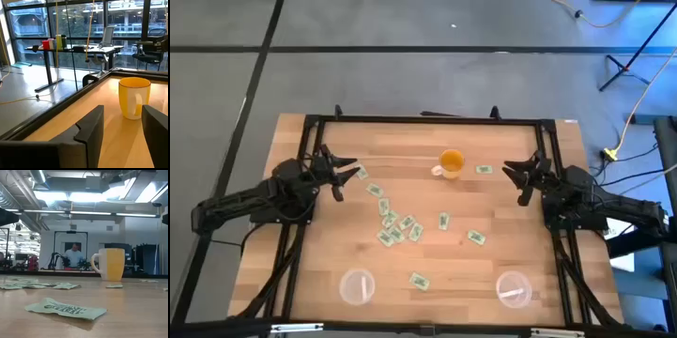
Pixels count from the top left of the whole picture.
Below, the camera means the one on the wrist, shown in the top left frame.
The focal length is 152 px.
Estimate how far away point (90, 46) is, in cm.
253.6
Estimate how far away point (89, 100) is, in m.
0.549
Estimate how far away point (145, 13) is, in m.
1.147
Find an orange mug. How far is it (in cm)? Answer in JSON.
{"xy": [134, 97], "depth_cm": 38.1}
